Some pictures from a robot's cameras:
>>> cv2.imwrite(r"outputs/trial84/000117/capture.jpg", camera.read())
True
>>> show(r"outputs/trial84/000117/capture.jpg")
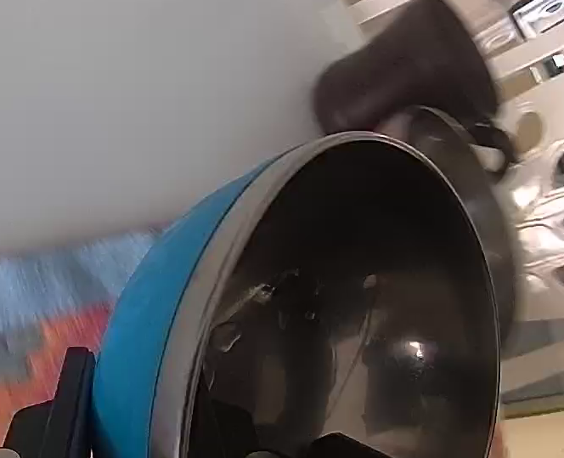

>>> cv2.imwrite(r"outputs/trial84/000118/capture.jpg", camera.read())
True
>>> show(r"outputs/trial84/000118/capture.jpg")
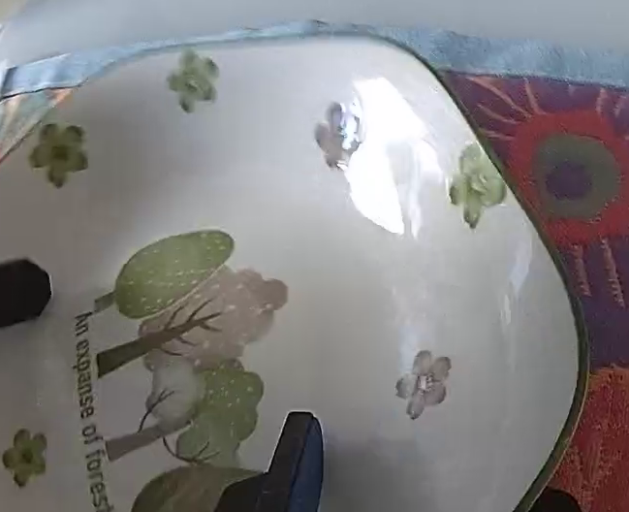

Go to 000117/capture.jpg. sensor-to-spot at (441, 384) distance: 15.4 cm.
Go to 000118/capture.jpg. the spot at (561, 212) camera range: 14.5 cm.
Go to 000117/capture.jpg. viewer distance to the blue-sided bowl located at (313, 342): 15.6 cm.
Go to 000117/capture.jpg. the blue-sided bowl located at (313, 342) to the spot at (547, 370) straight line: 54.6 cm.
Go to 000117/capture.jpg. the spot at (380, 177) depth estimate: 13.5 cm.
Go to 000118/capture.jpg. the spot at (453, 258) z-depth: 13.1 cm.
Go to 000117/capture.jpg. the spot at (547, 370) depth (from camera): 57.1 cm.
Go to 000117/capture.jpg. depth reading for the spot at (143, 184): 19.1 cm.
